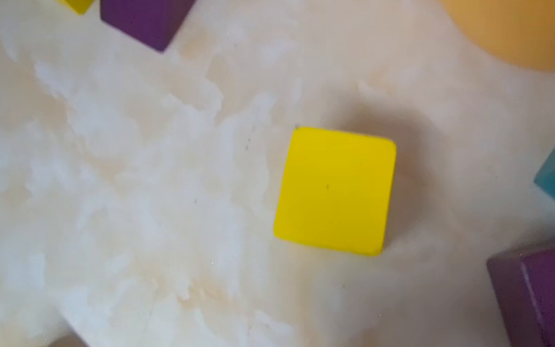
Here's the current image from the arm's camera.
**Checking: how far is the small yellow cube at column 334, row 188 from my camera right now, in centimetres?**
I'd say 12.5 cm.

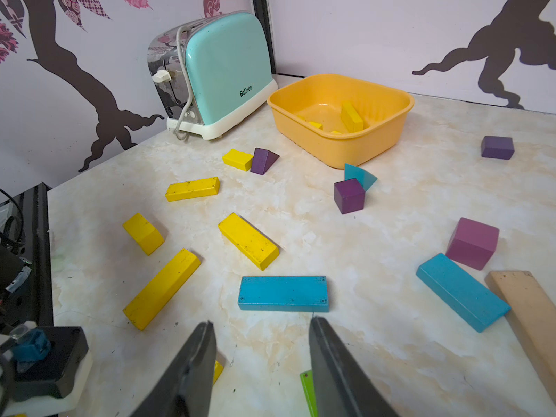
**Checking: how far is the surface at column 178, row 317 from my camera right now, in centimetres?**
I'd say 25.5 cm.

